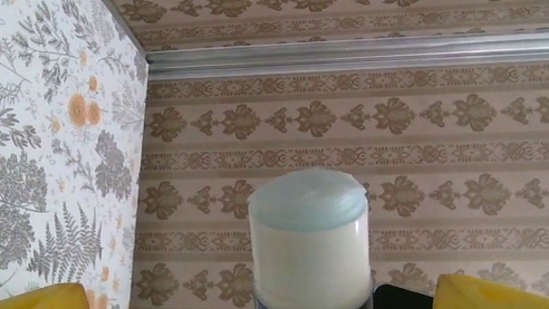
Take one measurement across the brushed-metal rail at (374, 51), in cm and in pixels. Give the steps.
Actual size ≈ 5.4 cm
Opposite edges: (374, 39), (376, 69)
Size in pixels = √((376 - 374)² + (69 - 39)²) = 30 px
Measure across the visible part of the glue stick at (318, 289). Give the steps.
Actual size ≈ 2.3 cm
Opposite edges: (254, 293), (371, 286)
Size in pixels = √((371 - 254)² + (293 - 286)²) = 117 px
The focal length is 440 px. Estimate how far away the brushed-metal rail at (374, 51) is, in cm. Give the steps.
Distance from the camera = focal length × actual size / size in pixels = 440 × 5.4 / 30 = 79.2 cm
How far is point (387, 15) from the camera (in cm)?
70.3
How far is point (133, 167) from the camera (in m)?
0.69
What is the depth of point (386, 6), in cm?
68.0
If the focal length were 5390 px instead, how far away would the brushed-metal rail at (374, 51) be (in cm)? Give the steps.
Distance from the camera = focal length × actual size / size in pixels = 5390 × 5.4 / 30 = 970.2 cm
